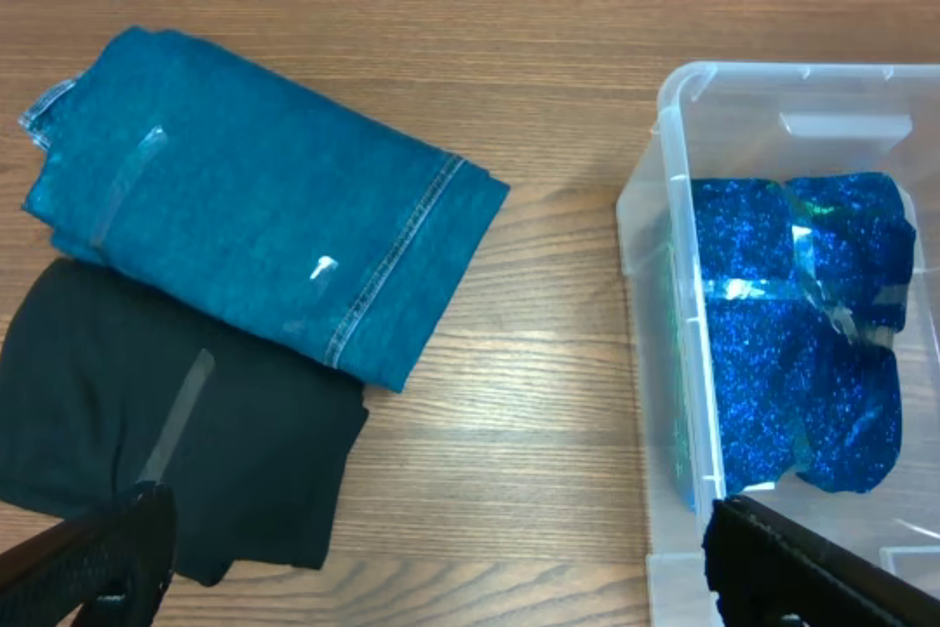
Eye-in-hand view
Operator: Horizontally, is the blue denim cloth at <221, 185> on the left of the gripper? Reply YES or NO.
Robot: YES
Operator: Which lateral side of the black cloth at <105, 345>, as seen in the photo, are the fingertips on?
Robot: right
Operator: Starting at the blue denim cloth at <221, 185> in the picture, would you move down or up to reach the black cloth at <105, 345>?
Robot: down
